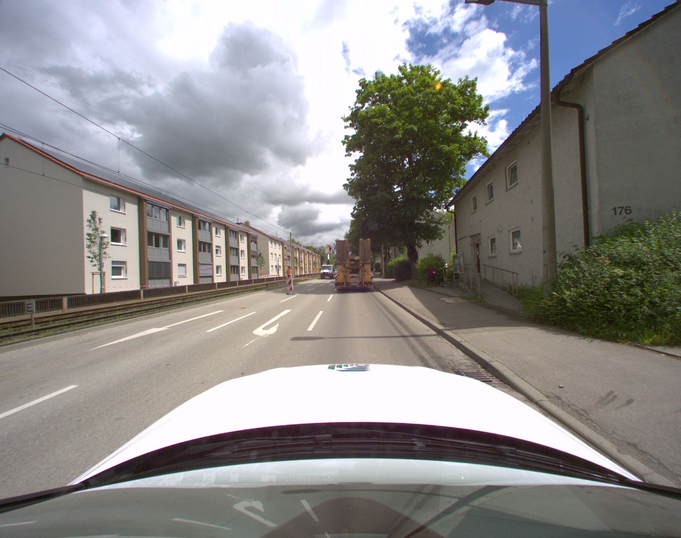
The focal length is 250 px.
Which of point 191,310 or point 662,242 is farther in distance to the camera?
point 191,310

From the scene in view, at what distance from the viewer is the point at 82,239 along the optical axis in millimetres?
17796

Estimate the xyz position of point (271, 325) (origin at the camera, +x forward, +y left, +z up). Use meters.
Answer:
(7.15, 2.08, -1.60)

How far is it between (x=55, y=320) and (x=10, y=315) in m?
2.48

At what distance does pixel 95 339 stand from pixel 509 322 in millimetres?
9819

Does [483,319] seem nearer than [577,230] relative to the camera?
Yes

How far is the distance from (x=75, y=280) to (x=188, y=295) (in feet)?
24.2

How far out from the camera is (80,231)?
58.3 feet

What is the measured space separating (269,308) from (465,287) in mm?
9626

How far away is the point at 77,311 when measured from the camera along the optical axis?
12.2 meters

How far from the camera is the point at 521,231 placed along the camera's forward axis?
10.0 metres

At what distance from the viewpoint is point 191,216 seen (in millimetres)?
29026

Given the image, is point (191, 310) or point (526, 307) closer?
point (526, 307)

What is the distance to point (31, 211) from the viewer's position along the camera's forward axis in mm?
18087

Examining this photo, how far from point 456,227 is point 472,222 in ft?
11.4

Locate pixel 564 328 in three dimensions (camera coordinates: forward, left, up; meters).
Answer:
(5.22, -4.49, -1.23)

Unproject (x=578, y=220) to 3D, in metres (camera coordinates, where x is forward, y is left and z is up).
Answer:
(7.12, -6.52, 1.31)

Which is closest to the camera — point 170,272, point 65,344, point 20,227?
point 65,344

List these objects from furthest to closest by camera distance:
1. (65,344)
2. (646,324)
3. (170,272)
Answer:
(170,272) > (65,344) > (646,324)

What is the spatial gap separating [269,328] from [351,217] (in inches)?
633

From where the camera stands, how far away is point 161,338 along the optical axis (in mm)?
6028

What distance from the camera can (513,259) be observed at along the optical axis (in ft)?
35.6

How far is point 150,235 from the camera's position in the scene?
978 inches
